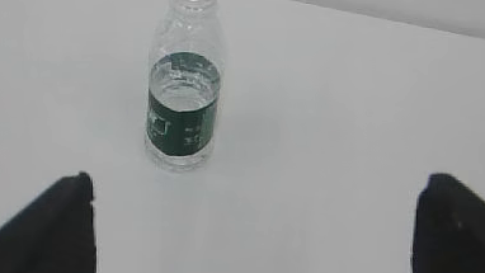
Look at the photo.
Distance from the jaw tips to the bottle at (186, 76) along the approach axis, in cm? The bottle at (186, 76) is 30.6 cm ahead.
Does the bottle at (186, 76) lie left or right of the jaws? Left, I think.
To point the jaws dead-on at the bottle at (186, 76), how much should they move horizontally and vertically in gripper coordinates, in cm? It's 4.3 cm to the left and 11.9 cm down in the gripper's frame.
